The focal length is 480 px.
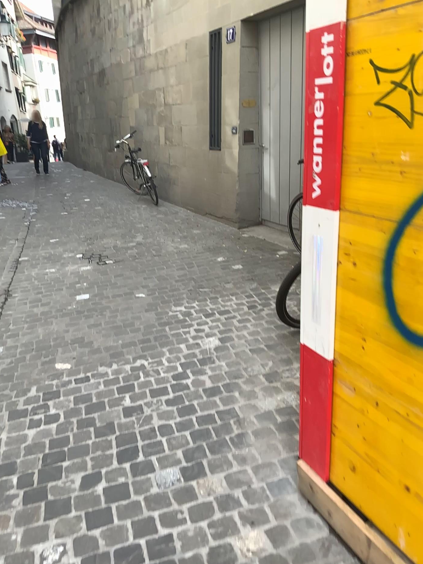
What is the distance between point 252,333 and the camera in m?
3.27

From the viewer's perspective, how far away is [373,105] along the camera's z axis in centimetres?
125

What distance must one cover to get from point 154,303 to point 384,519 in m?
2.67

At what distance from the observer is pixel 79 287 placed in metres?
4.40

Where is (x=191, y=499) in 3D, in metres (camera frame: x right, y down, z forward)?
(-0.08, 0.86, 1.92)

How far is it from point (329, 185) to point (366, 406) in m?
0.68

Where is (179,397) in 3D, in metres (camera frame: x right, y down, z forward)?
(-0.17, 0.62, 2.61)

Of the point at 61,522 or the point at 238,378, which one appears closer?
the point at 61,522

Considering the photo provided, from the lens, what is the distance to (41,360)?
10.2ft

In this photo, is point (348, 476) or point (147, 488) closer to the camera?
point (348, 476)

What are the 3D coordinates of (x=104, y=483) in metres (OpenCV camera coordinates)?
(-0.45, 0.85, 2.04)

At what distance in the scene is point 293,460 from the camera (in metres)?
2.09

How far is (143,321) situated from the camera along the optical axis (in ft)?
11.7

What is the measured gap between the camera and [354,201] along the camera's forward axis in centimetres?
137

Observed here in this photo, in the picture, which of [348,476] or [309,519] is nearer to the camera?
[348,476]

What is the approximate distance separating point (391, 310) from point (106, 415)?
1.68 m

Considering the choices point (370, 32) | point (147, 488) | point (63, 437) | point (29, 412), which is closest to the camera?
point (370, 32)

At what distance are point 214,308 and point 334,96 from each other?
251 cm

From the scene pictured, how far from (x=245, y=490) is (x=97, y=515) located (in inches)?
23.0

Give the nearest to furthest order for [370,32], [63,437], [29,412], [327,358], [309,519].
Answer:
[370,32] < [327,358] < [309,519] < [63,437] < [29,412]

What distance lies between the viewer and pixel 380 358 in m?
1.40

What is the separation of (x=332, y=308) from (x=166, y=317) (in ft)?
7.22

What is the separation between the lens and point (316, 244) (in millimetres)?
1543
